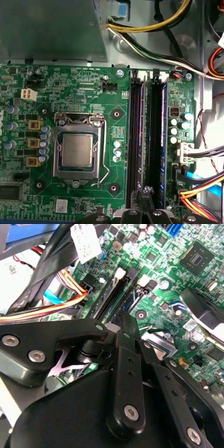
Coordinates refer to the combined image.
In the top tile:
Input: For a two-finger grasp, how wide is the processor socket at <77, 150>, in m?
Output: around 0.029 m
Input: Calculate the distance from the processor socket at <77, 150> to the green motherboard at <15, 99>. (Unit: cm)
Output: around 8.1 cm
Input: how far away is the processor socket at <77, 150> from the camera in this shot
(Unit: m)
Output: around 0.195 m
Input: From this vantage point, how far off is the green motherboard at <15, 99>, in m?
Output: around 0.198 m
